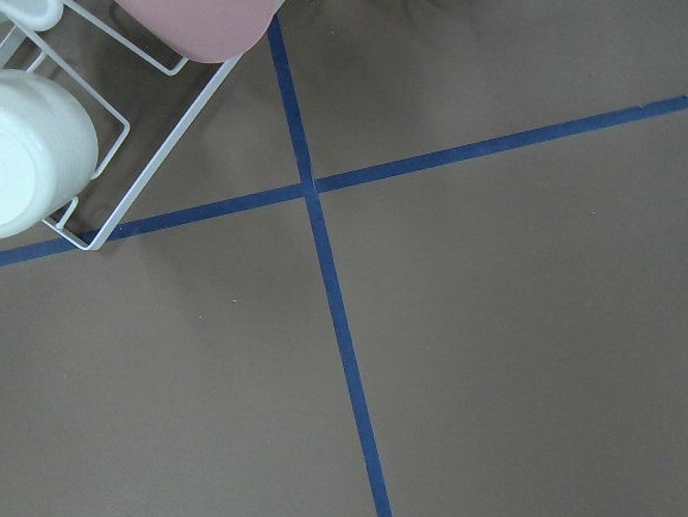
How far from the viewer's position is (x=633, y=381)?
37.9 cm

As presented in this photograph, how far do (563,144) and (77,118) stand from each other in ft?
0.991

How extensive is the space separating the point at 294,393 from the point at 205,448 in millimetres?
72

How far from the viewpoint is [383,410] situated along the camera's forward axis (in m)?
0.381

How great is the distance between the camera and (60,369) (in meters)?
0.383

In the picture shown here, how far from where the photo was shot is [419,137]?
1.248ft

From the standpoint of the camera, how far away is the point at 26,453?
1.257 feet

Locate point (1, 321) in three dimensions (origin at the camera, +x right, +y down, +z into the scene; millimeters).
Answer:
(-235, 43, 383)

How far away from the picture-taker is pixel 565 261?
37.9 centimetres

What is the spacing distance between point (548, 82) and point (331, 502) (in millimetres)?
325

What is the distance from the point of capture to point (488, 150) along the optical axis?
38.0 cm

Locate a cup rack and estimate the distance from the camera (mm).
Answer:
(124, 160), 381 mm

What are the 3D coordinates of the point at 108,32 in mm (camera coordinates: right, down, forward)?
(-152, -146, 359)

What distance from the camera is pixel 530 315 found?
38.0cm

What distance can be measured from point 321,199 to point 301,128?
51 millimetres
